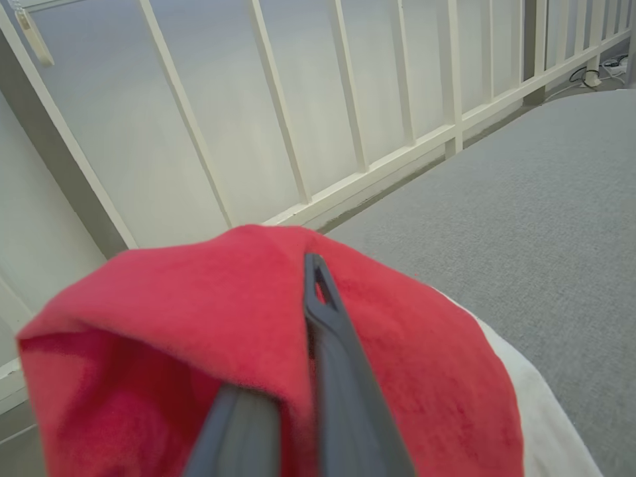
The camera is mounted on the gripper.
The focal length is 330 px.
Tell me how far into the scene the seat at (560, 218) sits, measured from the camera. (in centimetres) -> 27.4
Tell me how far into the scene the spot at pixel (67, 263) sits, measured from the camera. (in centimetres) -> 68.9
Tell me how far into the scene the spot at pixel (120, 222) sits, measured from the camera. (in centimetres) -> 67.7
